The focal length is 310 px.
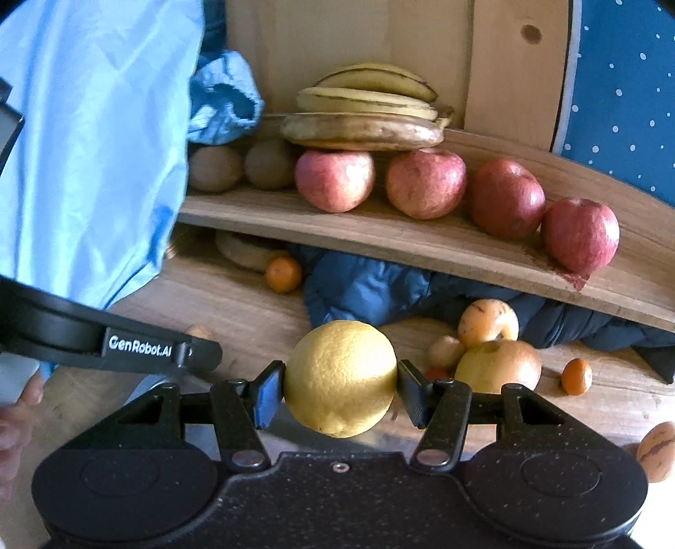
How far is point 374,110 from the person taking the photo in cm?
21.5

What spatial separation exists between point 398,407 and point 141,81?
0.360 metres

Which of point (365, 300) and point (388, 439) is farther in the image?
point (365, 300)

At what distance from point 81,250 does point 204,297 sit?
0.136 m

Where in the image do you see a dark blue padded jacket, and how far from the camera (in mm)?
(371, 291), 239 mm

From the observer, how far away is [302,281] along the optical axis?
0.284m

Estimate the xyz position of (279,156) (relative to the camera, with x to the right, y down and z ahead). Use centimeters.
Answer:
(-5.7, -12.1, 26.6)

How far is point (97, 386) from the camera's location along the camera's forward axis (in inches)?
7.52

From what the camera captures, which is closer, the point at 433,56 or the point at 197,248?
the point at 433,56

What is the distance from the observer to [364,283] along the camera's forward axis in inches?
9.33

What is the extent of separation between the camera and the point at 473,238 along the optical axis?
232 millimetres

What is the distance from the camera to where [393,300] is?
24.4cm

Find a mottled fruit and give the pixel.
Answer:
(656,452)

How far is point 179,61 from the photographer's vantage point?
0.220 metres

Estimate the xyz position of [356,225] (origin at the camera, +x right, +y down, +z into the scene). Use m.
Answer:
(0.012, -0.050, 0.245)

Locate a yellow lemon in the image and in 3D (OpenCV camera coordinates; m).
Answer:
(341, 377), at (0.000, 0.033, 0.115)

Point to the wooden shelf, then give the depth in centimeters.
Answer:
[379,240], 22.9 centimeters

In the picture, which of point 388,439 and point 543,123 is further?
point 543,123

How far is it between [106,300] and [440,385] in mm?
304

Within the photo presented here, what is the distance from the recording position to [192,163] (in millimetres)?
270

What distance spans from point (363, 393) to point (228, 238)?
0.239 meters
